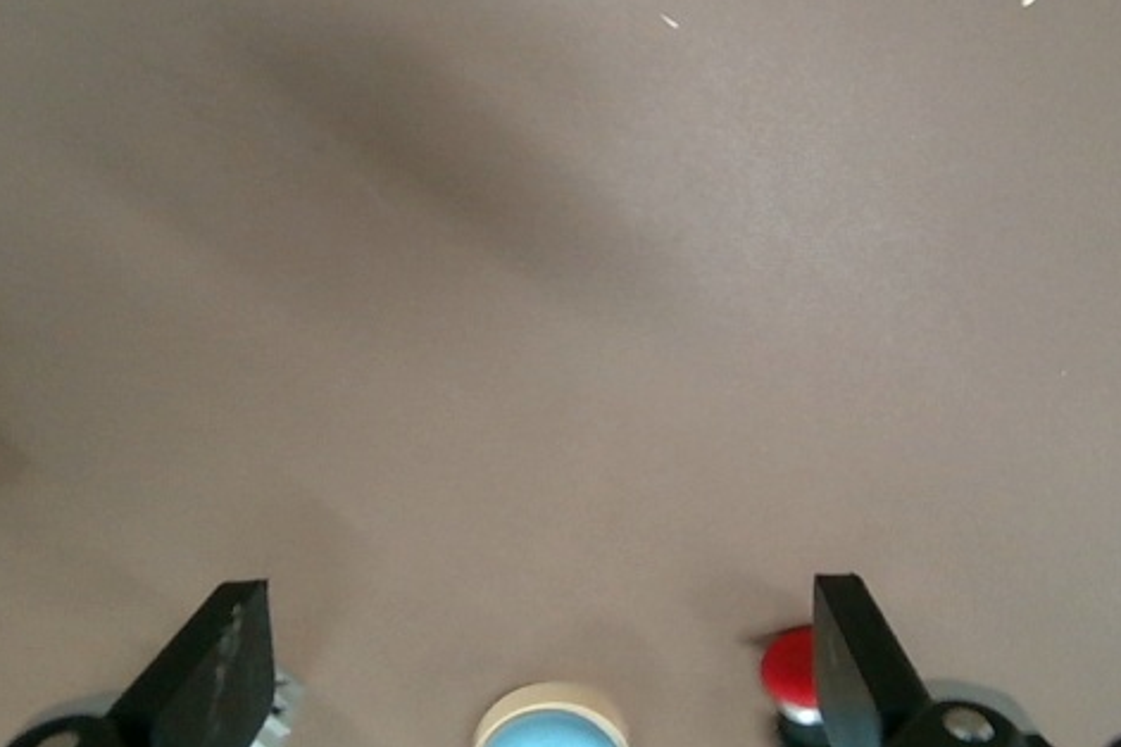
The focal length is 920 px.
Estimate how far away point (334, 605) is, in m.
0.361
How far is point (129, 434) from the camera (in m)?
0.342
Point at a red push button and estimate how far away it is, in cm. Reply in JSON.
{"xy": [786, 662], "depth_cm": 35.4}
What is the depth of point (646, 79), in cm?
32.4
